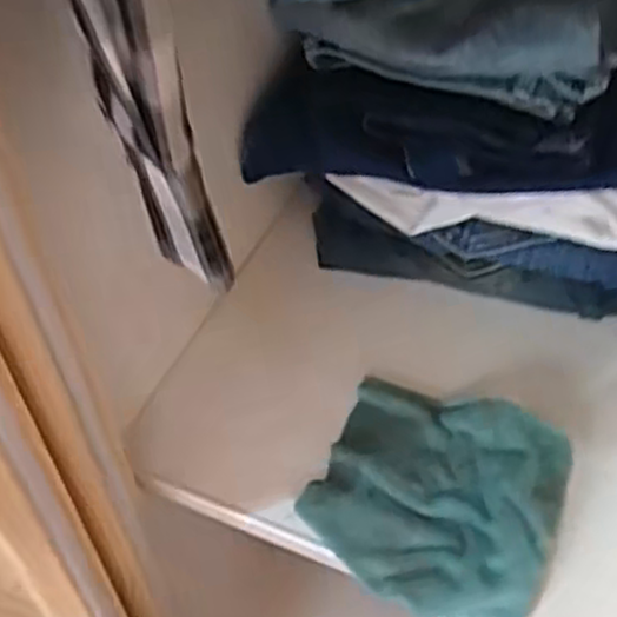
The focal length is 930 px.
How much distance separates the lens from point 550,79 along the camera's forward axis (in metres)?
0.563

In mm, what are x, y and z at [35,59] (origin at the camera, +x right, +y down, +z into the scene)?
(-134, -122, 464)

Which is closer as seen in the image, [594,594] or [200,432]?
[594,594]

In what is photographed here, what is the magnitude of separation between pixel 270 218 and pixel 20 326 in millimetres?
323

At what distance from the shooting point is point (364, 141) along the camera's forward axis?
23.87 inches

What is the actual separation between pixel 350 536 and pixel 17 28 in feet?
1.088

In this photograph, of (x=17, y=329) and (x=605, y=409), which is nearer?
(x=17, y=329)

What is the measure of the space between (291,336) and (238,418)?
0.080 m

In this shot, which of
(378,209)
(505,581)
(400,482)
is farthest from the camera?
(378,209)

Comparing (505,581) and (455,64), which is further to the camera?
(455,64)

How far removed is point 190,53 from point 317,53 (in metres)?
0.174

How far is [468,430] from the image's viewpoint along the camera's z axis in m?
0.595

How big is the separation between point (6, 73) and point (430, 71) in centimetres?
25.6

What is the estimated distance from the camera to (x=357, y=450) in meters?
0.592

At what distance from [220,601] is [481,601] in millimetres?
477

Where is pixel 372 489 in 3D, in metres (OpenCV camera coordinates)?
(0.040, 0.112, 0.571)

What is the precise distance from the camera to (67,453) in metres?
0.485

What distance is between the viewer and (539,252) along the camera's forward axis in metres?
0.617

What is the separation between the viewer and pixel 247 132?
0.623 metres

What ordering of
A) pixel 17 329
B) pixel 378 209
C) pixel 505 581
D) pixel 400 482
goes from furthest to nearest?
pixel 378 209 > pixel 400 482 > pixel 505 581 > pixel 17 329

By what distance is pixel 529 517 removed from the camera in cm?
53.1

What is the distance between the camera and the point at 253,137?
0.625 meters

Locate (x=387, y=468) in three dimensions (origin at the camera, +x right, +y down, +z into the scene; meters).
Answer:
(0.050, 0.100, 0.578)
